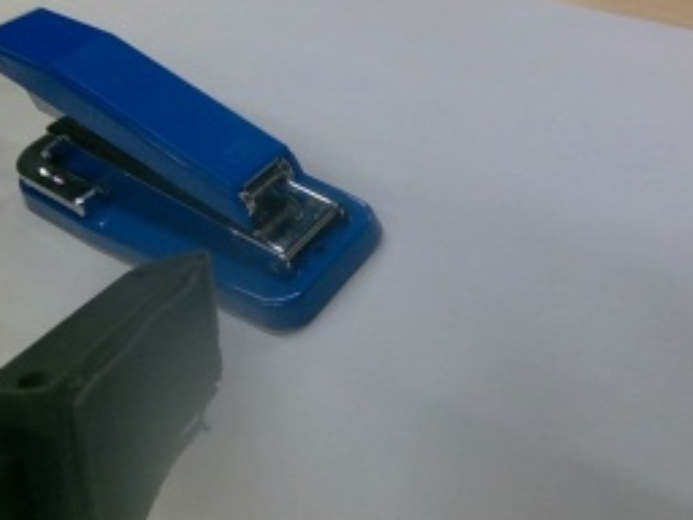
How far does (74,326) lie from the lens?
0.072 metres

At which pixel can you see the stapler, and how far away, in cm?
(177, 161), 16.9 cm

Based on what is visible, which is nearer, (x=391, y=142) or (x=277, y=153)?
(x=277, y=153)

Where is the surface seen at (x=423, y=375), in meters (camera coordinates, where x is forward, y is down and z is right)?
(0.153, 0.030, 0.021)

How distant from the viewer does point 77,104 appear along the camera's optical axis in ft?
0.603

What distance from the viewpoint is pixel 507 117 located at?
0.220 m

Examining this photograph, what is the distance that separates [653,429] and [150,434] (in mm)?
113

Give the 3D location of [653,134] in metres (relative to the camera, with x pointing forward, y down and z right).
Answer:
(0.199, -0.046, 0.112)

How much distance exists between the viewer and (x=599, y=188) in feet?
0.611

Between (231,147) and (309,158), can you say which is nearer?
(231,147)

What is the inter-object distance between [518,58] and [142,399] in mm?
225

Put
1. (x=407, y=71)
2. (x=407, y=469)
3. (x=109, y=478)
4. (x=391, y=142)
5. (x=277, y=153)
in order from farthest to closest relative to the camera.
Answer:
(x=407, y=71)
(x=391, y=142)
(x=277, y=153)
(x=407, y=469)
(x=109, y=478)

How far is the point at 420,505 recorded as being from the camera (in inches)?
5.21

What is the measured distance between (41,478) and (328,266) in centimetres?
11.4

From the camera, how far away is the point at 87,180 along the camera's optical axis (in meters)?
0.208

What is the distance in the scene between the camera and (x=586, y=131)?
0.207m

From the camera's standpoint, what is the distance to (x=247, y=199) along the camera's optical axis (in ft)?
0.537

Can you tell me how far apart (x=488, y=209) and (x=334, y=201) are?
51 millimetres
